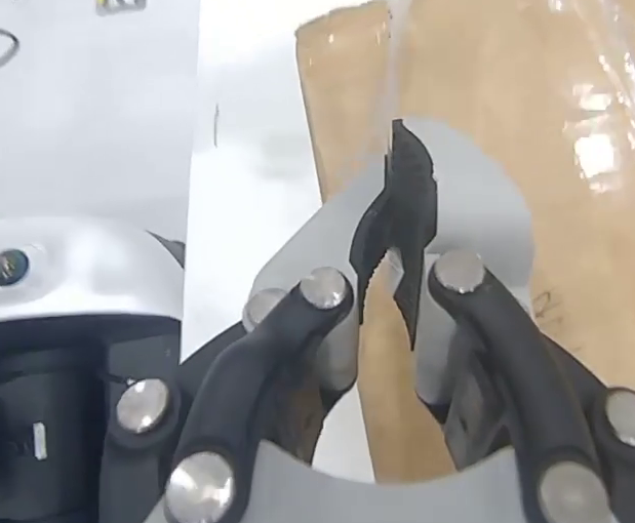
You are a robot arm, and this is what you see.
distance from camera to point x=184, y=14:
110 cm.
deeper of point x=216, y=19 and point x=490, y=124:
Point x=216, y=19.
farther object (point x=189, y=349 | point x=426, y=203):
Point x=189, y=349.
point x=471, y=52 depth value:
17 cm.
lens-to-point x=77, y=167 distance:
109 cm.
